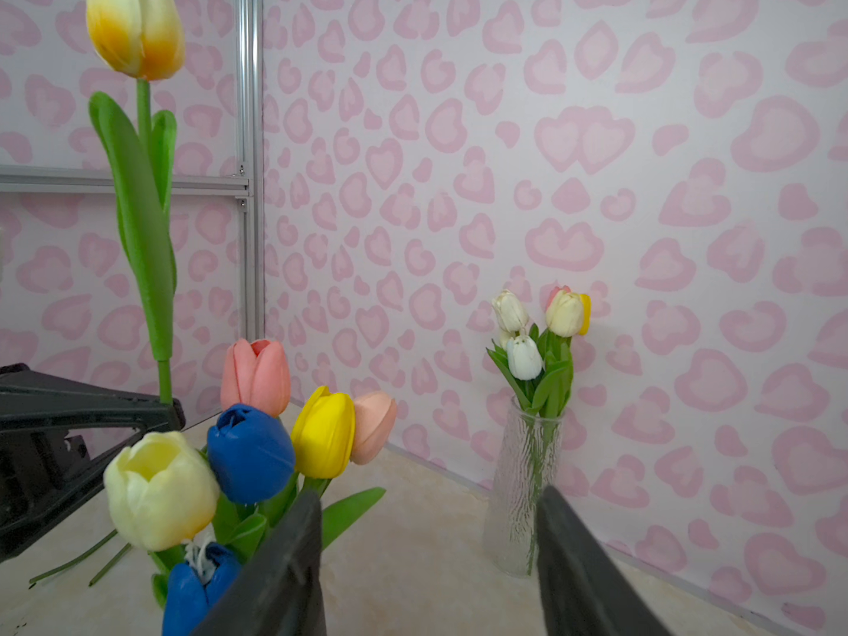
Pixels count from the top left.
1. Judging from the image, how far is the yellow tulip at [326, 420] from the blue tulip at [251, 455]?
54mm.
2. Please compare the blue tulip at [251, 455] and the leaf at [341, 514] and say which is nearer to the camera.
The blue tulip.
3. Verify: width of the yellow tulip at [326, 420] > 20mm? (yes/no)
Yes.
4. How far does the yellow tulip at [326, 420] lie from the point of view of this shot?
216mm.
